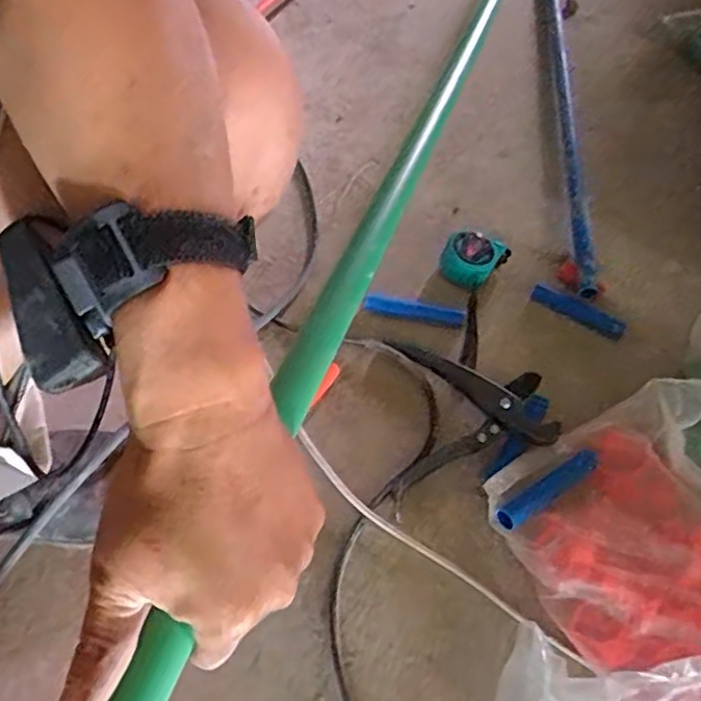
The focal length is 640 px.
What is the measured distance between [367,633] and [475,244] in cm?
40.3

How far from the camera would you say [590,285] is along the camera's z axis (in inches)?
27.39

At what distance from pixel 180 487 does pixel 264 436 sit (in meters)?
0.041

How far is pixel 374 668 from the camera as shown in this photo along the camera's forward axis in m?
0.502

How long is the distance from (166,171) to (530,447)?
17.00 inches

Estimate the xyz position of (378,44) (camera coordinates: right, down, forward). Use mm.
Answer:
(41, -459, 961)

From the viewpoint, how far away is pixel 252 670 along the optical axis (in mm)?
490

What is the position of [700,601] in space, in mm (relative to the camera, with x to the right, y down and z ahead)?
(260, 186, 476)

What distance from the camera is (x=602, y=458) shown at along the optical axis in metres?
0.576

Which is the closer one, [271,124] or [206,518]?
[206,518]

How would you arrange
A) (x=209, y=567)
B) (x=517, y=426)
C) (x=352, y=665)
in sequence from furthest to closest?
(x=517, y=426), (x=352, y=665), (x=209, y=567)

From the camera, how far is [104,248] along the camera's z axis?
245 mm

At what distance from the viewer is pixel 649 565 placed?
0.501 m

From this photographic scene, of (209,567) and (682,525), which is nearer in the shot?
(209,567)

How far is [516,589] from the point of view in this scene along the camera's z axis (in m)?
0.536

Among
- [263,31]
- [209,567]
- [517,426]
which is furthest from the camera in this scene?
[517,426]

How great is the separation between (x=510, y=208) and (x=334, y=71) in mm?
345

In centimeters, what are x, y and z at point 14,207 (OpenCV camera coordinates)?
(-15.6, -6.6, 29.8)

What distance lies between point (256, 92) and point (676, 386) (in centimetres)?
46.3

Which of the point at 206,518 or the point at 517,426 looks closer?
the point at 206,518

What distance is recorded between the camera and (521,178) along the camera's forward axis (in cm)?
78.7

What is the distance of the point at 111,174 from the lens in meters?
0.247

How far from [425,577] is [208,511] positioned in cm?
34.0
